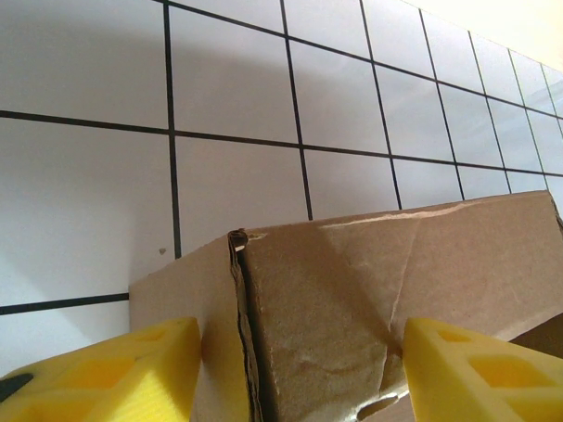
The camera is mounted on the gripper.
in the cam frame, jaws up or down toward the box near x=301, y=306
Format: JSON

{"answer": "up"}

